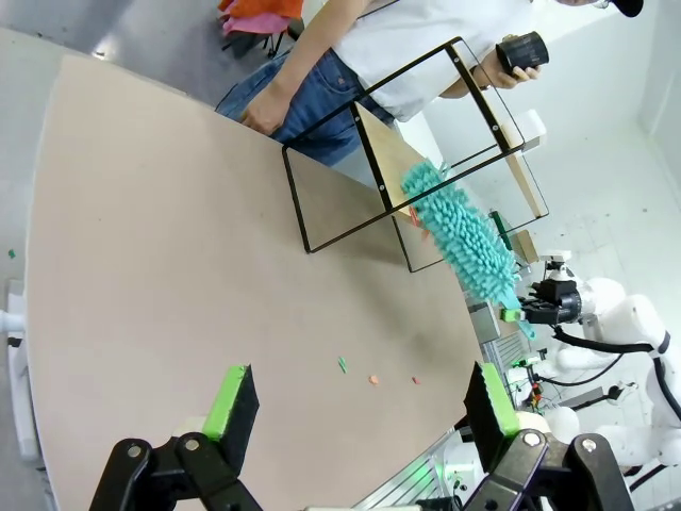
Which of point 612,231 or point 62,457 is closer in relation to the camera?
point 62,457

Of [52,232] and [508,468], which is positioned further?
[52,232]

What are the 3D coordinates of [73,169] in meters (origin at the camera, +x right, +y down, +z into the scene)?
(-0.288, -0.111, 0.321)

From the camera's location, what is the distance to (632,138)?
3354mm

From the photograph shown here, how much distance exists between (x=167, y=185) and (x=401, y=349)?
0.562 metres

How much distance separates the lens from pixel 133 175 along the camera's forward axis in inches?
15.33

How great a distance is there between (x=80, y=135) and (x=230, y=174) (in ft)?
0.780

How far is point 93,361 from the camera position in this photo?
10.97 inches

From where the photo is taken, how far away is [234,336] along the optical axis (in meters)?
0.432

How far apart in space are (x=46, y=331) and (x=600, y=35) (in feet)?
12.032

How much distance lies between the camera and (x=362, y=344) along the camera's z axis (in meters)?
0.670

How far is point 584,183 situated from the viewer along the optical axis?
11.992ft

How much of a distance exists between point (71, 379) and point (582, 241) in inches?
172.47

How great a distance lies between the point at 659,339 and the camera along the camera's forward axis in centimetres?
56.6

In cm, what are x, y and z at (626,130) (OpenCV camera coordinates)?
(321.1, -167.5, 339.8)

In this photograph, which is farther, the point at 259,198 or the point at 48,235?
the point at 259,198

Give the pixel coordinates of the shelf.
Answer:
(396, 161)

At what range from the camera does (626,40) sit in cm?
222.7
